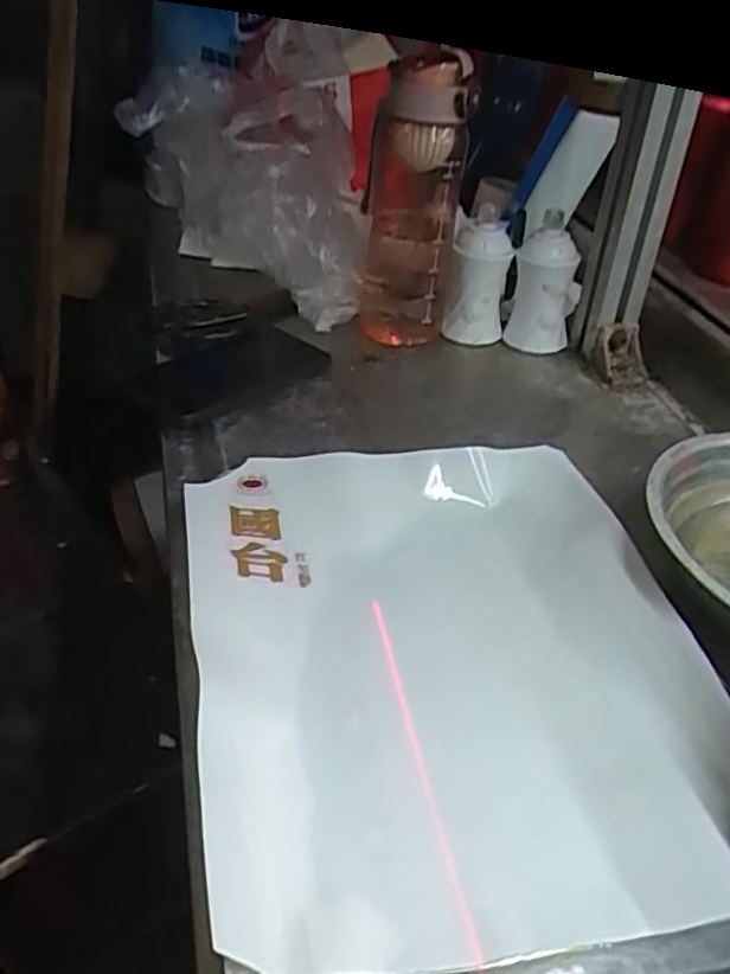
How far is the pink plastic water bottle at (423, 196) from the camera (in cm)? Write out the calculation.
Edges: (442, 46), (399, 348)
Physical span ≈ 26.6 cm
Apparent span = sqrt((442 - 399)^2 + (348 - 46)^2) = 305 px
Focal length ≈ 770 px
Distance from the camera = focal length * physical span / apparent span = 770 * 26.6 / 305 = 67.2 cm
